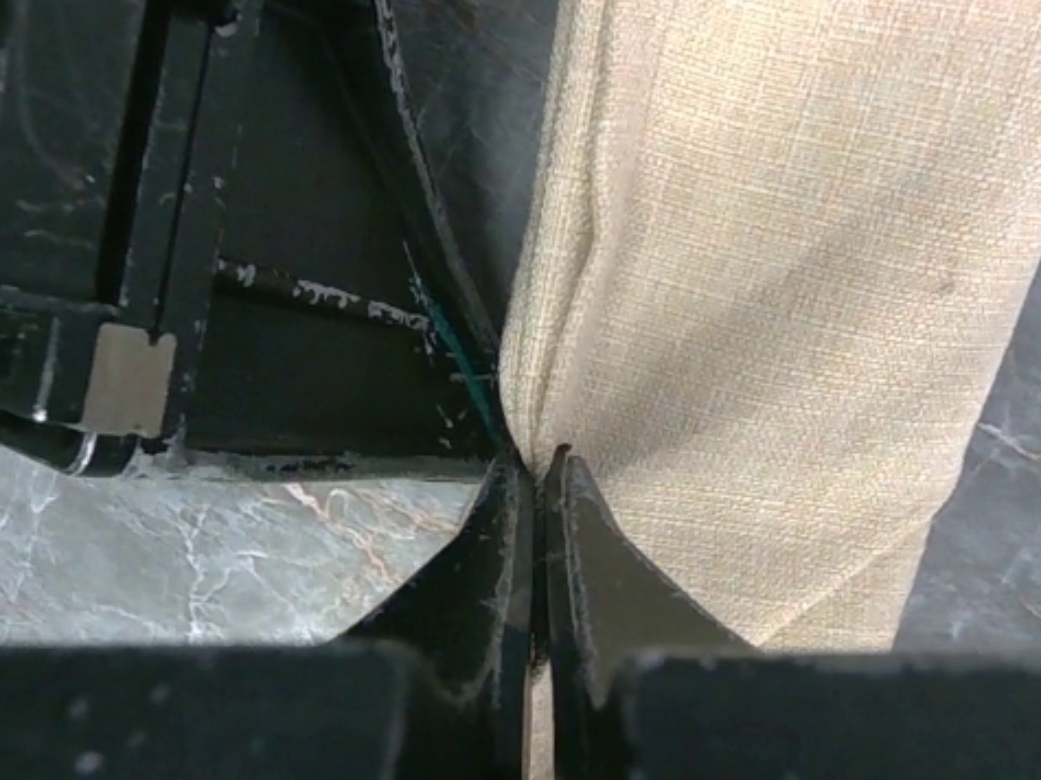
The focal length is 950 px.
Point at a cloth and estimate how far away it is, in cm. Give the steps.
Pixel: (858, 5)
Edges: (554, 50), (1037, 259)
Apparent size = sqrt((1037 - 554)**2 + (259 - 50)**2) = 526 px
Physical size ~ 8.7 cm
Distance = focal length * physical size / apparent size = 950 * 8.7 / 526 = 15.7 cm
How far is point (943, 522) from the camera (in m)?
0.18
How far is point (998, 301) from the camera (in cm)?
15.9
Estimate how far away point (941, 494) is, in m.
0.17
